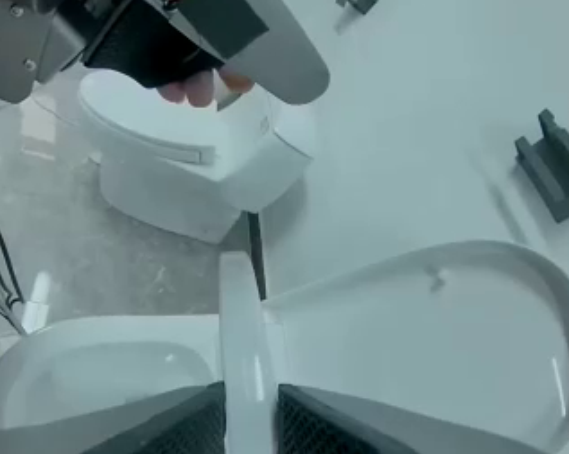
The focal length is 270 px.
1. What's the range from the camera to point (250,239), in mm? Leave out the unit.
1294
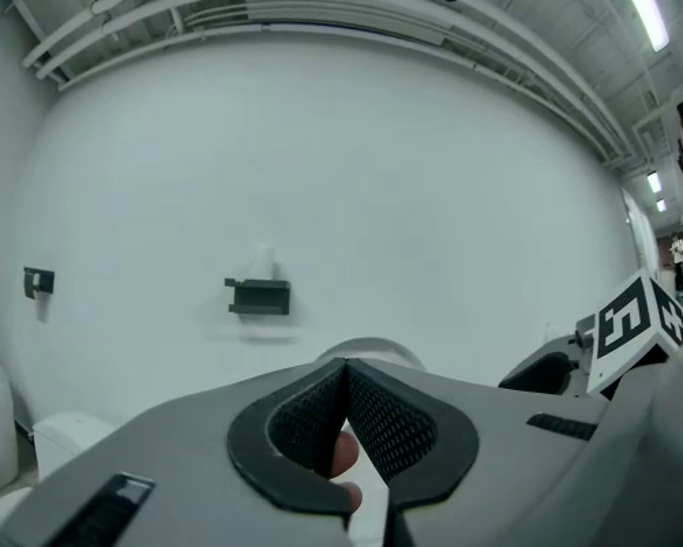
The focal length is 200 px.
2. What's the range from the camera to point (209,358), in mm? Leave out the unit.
539
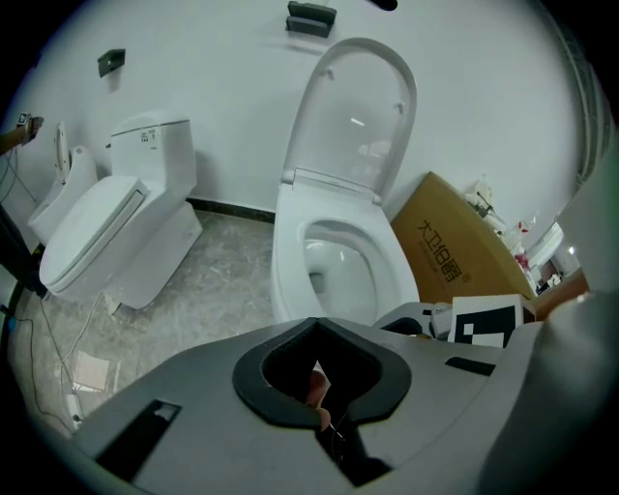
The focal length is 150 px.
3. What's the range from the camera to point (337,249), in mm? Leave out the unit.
534
